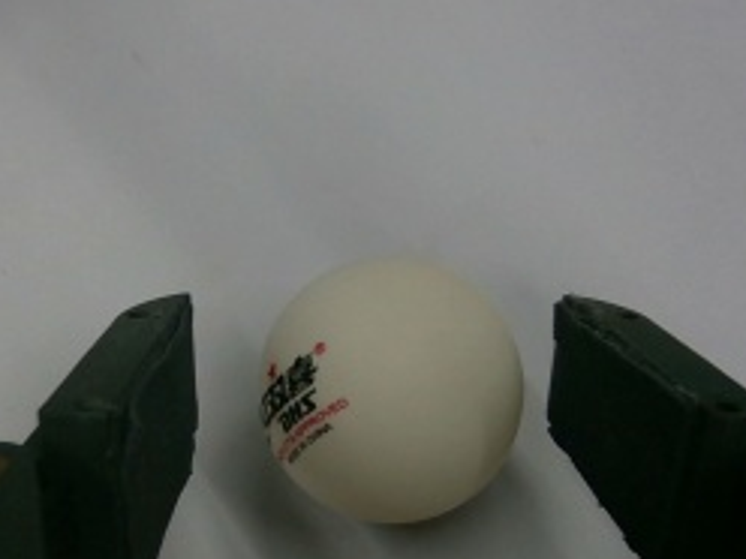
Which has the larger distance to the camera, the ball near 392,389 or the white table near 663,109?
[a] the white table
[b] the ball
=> a
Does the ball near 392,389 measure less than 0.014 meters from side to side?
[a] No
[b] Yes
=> a
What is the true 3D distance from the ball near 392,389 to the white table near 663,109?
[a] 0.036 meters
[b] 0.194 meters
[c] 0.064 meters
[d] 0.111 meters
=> d
